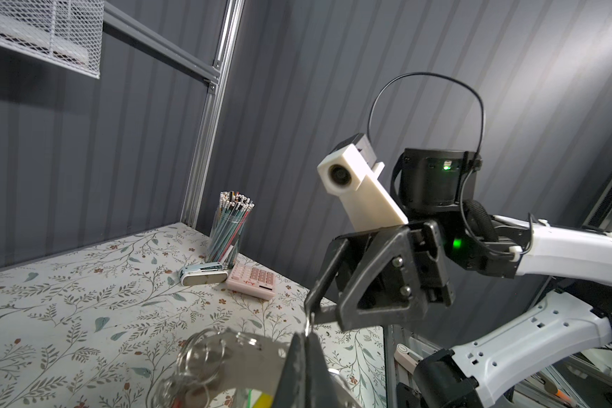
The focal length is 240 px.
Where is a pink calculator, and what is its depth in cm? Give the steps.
Pixel: (252, 281)
Opposite edges: (230, 274), (275, 287)
Size in pixels = sqrt((275 - 230)**2 + (287 - 274)**2) = 47 px
Actual size ~ 11.6 cm
Depth = focal length * actual size / size in pixels = 240 * 11.6 / 47 = 59.2 cm
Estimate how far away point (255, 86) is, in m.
0.713
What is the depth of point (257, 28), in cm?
68.5
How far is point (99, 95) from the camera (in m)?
0.482
